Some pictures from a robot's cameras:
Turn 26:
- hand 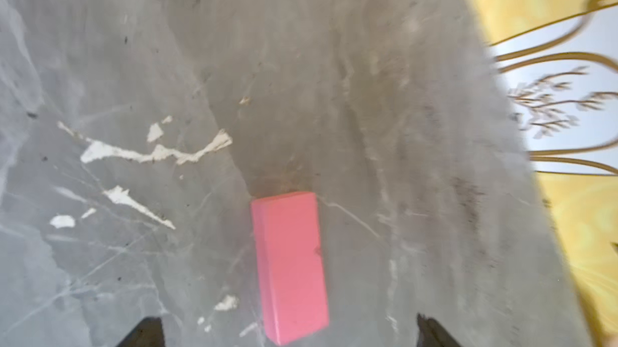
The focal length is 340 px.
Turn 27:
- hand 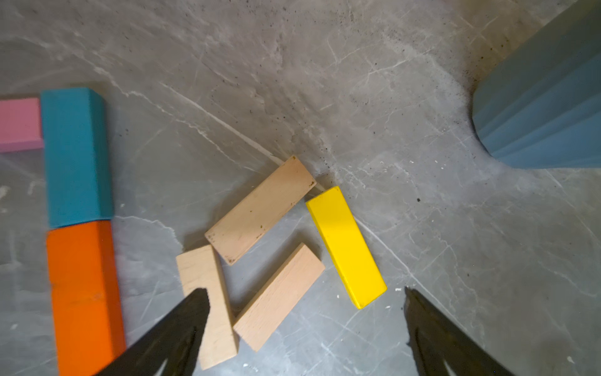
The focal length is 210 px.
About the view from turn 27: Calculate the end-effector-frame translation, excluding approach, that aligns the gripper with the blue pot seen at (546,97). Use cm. right by 18.7 / up by 7.0
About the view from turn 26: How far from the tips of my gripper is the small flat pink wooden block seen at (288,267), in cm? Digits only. 5.9
